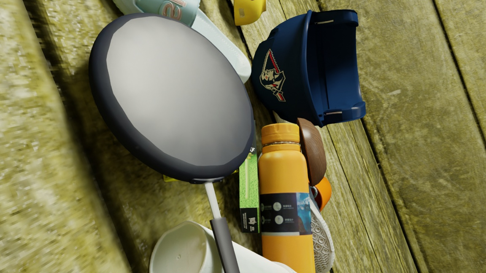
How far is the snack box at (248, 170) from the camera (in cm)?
57.8
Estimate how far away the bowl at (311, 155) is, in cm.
64.3
